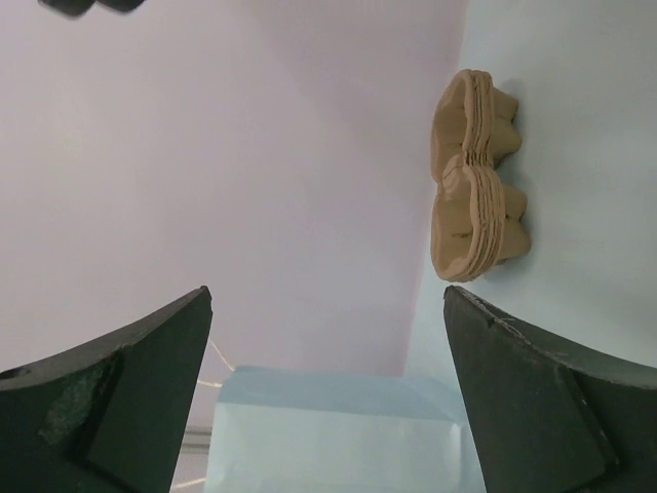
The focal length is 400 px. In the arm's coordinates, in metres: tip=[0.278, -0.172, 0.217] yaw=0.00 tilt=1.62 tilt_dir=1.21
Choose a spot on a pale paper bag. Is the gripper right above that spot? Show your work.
Pale paper bag: pixel (329, 431)
Spot straight below the gripper: right of the image
Offset right in the image ~ -0.214 m
Offset up in the image ~ 0.098 m
Image right, in the arm's axes = (cos(yaw), sin(yaw)) = (cos(0.00), sin(0.00)) = (1.000, 0.000)
Image up, in the arm's axes = (-sin(yaw), cos(yaw)) = (0.000, 1.000)
Move = offset right * image right + offset up * image up = -0.214 * (1.000, 0.000) + 0.098 * (0.000, 1.000) = (-0.214, 0.098) m
Goal = tip + move = (0.278, -0.172) + (-0.214, 0.098) = (0.064, -0.074) m
Length of the move = sqrt((-0.214)**2 + 0.098**2) = 0.235 m
Lined up (within 0.02 m)? 0.235 >= 0.02, so no
